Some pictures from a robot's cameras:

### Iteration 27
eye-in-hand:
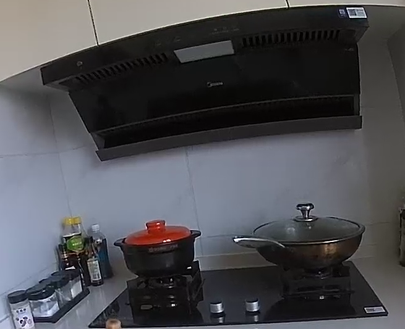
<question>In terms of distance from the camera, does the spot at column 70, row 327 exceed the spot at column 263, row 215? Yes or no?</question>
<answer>No</answer>
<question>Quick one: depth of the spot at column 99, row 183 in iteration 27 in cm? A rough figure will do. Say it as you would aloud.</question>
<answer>One hundred thirty-nine centimetres</answer>

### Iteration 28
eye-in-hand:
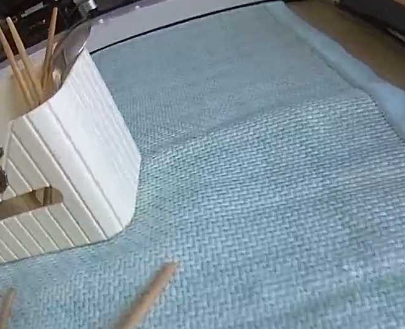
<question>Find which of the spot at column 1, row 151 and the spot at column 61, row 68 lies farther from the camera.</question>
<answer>The spot at column 61, row 68</answer>
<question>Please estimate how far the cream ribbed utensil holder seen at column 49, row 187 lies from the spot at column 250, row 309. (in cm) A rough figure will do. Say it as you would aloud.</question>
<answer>Sixteen centimetres</answer>
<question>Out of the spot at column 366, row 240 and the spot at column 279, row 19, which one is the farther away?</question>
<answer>The spot at column 279, row 19</answer>

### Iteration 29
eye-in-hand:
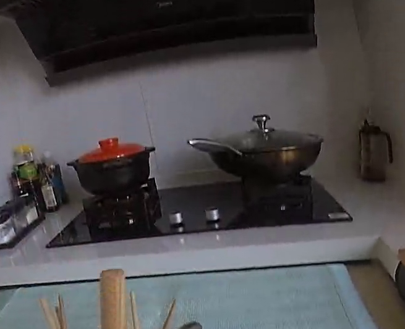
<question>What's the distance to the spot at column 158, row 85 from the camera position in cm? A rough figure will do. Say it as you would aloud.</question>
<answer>One hundred thirty centimetres</answer>
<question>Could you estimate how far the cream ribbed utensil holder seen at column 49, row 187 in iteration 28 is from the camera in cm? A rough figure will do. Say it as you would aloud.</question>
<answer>Twenty-five centimetres</answer>

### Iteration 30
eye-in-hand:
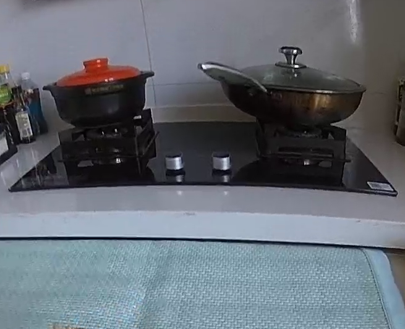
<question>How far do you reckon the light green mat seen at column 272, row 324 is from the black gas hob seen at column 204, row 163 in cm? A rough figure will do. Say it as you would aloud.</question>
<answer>Thirty-nine centimetres</answer>
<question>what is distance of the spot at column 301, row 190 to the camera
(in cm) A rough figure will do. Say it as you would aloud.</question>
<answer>Sixty-six centimetres</answer>
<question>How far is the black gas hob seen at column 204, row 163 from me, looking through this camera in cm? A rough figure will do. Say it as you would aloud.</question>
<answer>Seventy-seven centimetres</answer>
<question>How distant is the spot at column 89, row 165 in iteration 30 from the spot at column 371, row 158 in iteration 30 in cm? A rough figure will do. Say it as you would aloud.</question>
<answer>Sixty-four centimetres</answer>
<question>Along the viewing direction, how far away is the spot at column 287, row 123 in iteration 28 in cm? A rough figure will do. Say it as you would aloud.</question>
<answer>Thirty-five centimetres</answer>
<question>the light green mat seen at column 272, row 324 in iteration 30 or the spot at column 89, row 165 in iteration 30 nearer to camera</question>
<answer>The light green mat seen at column 272, row 324 in iteration 30</answer>
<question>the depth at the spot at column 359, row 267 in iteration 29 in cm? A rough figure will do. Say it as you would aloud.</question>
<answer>Seventy-five centimetres</answer>
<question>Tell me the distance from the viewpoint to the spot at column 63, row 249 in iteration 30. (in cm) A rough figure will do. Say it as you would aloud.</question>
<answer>Fifty-nine centimetres</answer>
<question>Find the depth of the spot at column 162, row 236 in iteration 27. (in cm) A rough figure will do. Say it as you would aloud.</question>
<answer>One hundred three centimetres</answer>
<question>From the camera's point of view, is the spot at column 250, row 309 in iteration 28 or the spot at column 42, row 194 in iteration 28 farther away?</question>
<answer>The spot at column 42, row 194 in iteration 28</answer>
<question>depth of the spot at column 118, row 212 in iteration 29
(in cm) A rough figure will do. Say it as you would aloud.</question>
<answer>One hundred two centimetres</answer>
